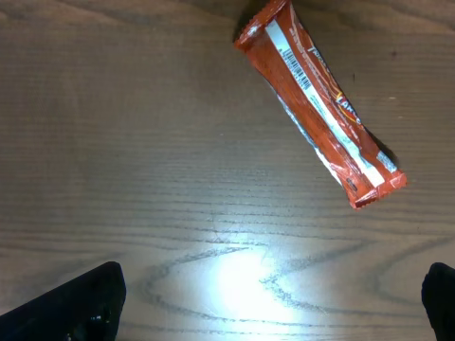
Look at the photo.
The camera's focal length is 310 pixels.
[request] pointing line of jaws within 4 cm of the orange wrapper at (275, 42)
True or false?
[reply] False.
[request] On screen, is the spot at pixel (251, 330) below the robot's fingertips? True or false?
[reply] True.
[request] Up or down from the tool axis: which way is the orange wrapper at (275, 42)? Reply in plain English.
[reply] For pointing at the orange wrapper at (275, 42), the required vertical shift in gripper coordinates is up.
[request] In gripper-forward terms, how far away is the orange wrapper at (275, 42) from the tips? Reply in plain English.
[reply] Projected onto the approach axis, the distance from the fingertips to the orange wrapper at (275, 42) comes to 17.8 cm.
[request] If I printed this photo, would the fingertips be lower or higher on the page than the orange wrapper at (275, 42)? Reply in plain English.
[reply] The fingertips are lower in the photo.
